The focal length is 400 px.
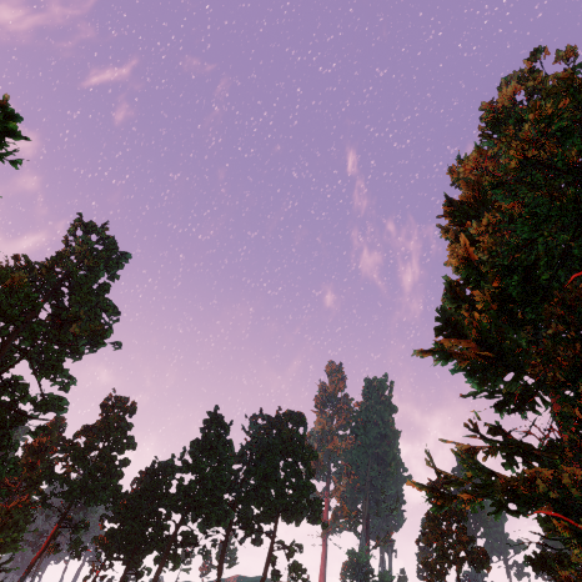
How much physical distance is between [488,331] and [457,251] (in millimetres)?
8859

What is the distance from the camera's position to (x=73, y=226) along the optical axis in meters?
54.6

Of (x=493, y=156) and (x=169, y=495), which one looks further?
(x=169, y=495)

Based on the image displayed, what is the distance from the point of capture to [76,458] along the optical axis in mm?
51350

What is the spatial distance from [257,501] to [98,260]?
39634 mm

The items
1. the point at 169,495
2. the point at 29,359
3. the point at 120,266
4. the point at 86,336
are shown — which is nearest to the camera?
the point at 29,359

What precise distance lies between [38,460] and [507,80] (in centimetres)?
8074

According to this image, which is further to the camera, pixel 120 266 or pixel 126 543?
pixel 120 266

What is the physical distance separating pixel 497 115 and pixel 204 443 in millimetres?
52600

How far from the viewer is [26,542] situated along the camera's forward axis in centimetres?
8044

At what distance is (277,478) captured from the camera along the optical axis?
2335 inches

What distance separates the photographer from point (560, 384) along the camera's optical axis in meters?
22.9

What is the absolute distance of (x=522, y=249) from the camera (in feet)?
101

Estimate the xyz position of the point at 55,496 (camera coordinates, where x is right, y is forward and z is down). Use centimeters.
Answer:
(-2768, 4836, 2448)

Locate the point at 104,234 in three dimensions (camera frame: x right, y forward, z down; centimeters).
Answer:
(-2515, 5669, -755)

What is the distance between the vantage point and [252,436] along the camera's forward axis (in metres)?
64.8

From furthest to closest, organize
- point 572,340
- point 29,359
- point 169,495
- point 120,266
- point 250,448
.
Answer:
point 250,448 → point 120,266 → point 169,495 → point 29,359 → point 572,340

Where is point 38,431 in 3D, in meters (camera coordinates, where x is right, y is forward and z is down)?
(-28.05, 46.07, 15.85)

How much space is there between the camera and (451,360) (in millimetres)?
35623

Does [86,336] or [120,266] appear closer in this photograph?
[86,336]

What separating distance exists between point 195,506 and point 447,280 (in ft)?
133

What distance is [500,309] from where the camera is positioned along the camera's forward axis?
33587 millimetres

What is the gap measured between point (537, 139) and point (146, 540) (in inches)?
2331
